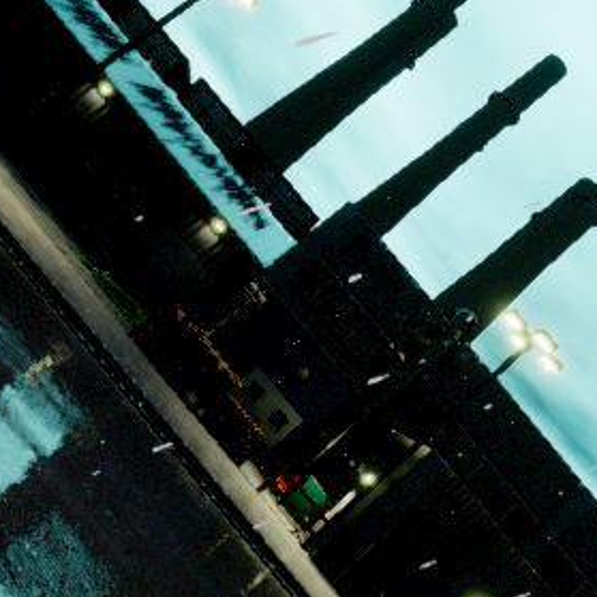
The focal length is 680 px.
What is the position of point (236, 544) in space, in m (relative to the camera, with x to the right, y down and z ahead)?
(-1.30, 5.25, 15.01)

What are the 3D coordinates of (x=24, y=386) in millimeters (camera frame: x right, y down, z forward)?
(-3979, 1258, 10205)

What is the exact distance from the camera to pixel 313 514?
24.7 metres

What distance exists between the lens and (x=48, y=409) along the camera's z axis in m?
10.4

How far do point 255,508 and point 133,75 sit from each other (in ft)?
77.0

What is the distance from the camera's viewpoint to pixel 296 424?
29277 millimetres

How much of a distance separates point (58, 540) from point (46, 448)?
189 centimetres

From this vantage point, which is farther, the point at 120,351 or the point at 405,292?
the point at 405,292

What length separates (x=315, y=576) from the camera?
19526 millimetres

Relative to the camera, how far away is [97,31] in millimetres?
33869

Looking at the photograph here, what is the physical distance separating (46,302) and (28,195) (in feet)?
41.0

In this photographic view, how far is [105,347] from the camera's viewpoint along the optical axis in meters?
16.4

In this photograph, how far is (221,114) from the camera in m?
40.2

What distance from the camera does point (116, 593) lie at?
7.84 m

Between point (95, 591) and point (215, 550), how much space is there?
5.86 m

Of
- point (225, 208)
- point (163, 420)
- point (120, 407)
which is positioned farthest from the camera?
point (225, 208)

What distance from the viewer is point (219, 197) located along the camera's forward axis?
32.0 m

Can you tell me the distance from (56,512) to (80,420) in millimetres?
3561

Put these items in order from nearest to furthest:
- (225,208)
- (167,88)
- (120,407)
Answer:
(120,407) → (225,208) → (167,88)

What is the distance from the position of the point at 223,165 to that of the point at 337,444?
16.3 meters

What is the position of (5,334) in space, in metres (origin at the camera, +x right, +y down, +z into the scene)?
(-4.69, 0.56, 11.21)

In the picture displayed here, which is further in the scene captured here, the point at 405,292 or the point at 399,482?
the point at 405,292
